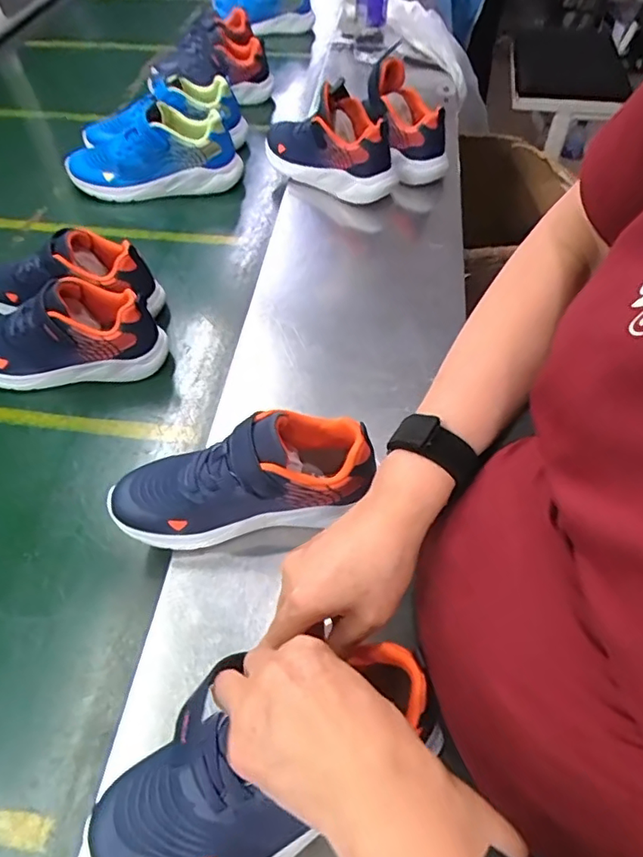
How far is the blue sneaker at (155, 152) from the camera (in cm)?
86.6
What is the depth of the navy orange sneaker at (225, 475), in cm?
46.0
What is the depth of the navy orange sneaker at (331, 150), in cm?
81.2
